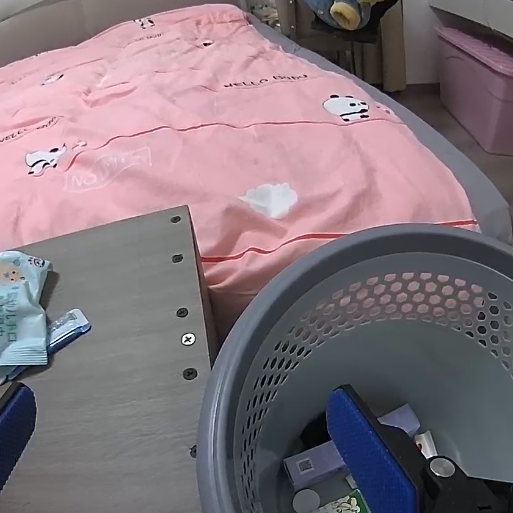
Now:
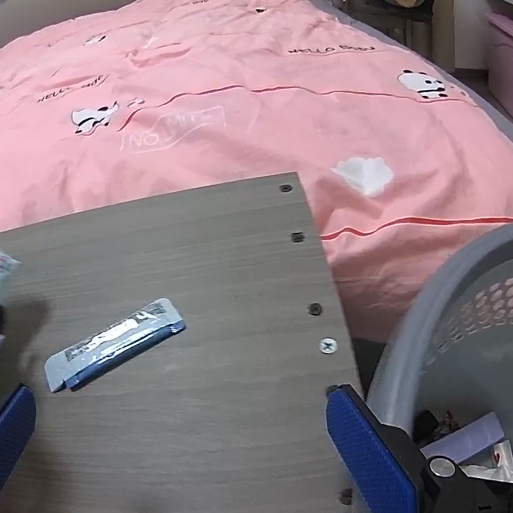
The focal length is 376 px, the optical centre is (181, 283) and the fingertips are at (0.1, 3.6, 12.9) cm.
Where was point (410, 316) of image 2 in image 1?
[243, 316]
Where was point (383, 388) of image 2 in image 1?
[216, 373]
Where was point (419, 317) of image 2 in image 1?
[248, 316]
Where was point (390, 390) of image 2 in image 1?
[218, 374]
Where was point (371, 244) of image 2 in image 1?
[272, 260]
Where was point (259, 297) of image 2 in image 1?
[145, 305]
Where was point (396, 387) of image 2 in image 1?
[222, 372]
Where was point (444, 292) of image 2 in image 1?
[274, 294]
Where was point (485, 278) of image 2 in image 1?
[336, 279]
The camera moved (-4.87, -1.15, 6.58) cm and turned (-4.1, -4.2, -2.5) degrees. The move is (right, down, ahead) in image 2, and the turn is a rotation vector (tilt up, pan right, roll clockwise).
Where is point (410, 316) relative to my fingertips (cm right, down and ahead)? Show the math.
Match in image 1: (243, 316)
Lens distortion: too large to triangulate
Depth by eye ≈ 14.2 cm
Right of the camera ≈ 10.0 cm
Down from the camera ≈ 1.5 cm
From the fingertips = (right, down, depth) - fingertips = (10.0, 1.5, 14.2) - (0.1, 3.6, 12.9) = (9.9, -2.1, 1.3) cm
If I closed now, would that point be between the fingertips? no
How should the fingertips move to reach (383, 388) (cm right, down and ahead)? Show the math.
Match in image 1: (216, 373)
Lens distortion: too large to triangulate
Depth by eye ≈ 13.0 cm
Right of the camera ≈ 8.0 cm
Down from the camera ≈ 4.2 cm
From the fingertips = (right, down, depth) - fingertips = (8.0, 4.2, 13.0) - (0.1, 3.6, 12.9) = (7.9, 0.6, 0.1) cm
If I closed now, would that point be between the fingertips? no
